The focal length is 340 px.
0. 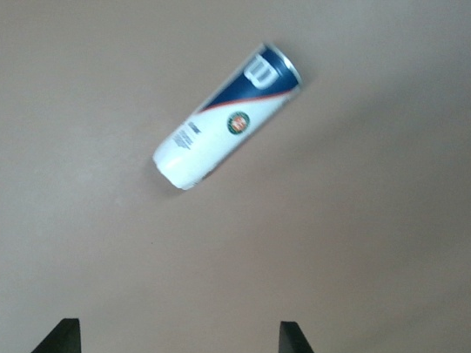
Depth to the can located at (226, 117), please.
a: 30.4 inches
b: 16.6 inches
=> b
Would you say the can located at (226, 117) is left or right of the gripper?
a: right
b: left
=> a
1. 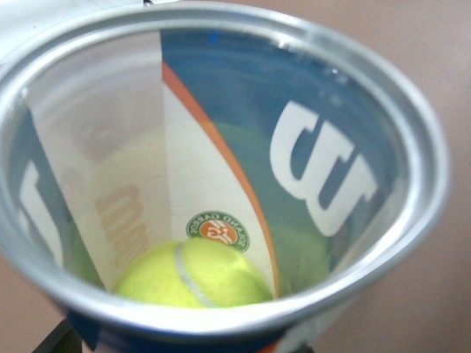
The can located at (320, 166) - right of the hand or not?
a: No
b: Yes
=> b
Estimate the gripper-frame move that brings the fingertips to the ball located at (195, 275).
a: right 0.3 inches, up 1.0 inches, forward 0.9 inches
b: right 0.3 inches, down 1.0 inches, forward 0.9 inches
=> a
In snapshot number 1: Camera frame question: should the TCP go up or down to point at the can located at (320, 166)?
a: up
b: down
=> a
